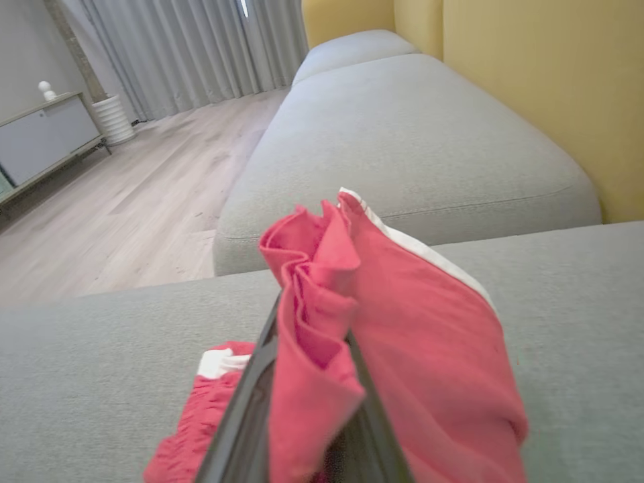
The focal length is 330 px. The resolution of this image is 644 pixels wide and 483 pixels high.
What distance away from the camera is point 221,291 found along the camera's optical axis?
33.1 cm

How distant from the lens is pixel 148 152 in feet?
7.879

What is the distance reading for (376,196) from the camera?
471mm

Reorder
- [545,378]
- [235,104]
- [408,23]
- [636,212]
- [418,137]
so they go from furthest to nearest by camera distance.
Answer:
[235,104], [408,23], [418,137], [636,212], [545,378]

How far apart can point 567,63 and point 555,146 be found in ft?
0.454

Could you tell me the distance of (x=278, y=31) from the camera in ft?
10.184

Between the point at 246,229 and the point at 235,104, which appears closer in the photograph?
the point at 246,229

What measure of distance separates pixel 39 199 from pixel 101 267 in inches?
56.82

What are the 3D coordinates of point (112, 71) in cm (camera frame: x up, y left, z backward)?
(172.0, 211.4, -330.2)

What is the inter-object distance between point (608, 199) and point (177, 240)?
1.205m

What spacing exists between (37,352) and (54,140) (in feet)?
8.217

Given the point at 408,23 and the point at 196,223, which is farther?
the point at 408,23

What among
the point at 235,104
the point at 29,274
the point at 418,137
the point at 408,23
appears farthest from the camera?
the point at 235,104

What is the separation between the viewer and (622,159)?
42.9 cm

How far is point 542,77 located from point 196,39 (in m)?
3.391

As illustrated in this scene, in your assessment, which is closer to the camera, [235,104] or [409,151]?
[409,151]

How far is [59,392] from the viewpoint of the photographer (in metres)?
0.242

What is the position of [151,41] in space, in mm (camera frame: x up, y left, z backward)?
(1904, 1628, -3164)

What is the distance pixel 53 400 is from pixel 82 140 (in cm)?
277.3

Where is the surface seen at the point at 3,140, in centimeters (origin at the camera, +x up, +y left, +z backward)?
(58.8, 182.8, -178.6)

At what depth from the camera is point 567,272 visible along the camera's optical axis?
0.261 metres

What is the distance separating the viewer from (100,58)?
3.151 m

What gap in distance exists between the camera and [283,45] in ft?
10.362
